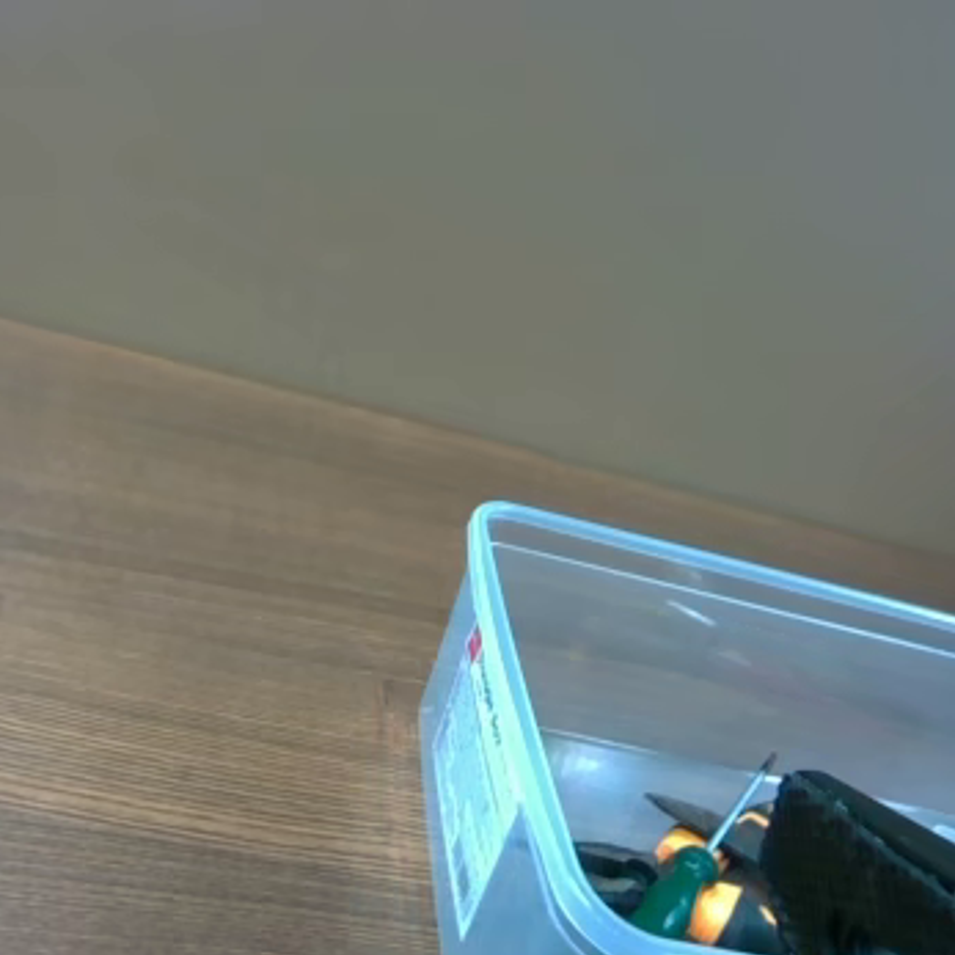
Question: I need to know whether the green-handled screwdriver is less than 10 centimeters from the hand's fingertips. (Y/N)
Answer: N.

